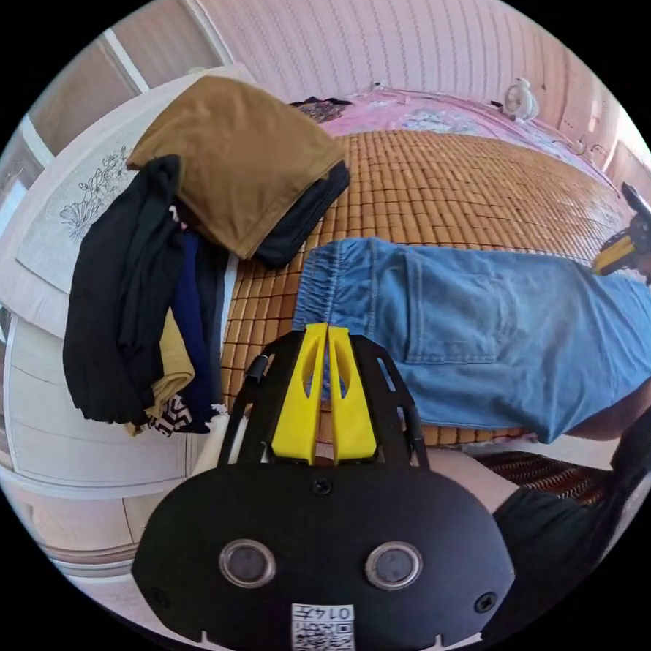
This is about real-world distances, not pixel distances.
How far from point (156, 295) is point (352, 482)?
27.6 cm

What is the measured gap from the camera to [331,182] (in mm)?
313

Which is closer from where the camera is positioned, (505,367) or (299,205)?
(505,367)

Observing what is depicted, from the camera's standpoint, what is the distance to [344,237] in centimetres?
35.8

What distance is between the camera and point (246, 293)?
1.229ft

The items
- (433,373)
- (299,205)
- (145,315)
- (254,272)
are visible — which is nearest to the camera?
(145,315)

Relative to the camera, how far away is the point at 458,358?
221 millimetres

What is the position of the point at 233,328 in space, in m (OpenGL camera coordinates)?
(-0.167, -0.005, -0.353)

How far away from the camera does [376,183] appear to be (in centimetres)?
40.2

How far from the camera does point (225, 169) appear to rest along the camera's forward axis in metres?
0.237

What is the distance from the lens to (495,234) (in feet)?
0.931

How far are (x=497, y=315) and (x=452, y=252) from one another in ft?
0.405

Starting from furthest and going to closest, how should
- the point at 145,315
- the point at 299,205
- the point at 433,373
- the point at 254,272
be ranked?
the point at 254,272 → the point at 299,205 → the point at 433,373 → the point at 145,315

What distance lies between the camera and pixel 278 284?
0.360 metres

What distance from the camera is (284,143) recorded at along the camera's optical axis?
243 millimetres

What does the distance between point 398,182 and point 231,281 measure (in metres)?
0.427

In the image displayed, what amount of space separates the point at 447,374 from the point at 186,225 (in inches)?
18.63

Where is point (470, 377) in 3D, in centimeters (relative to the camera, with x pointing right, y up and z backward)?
(17.8, -6.4, -21.1)

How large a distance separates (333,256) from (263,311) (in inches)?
6.08

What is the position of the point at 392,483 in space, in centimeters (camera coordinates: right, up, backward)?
(1.8, -4.4, -4.5)

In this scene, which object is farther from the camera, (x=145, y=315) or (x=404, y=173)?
(x=404, y=173)

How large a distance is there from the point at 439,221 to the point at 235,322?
424mm
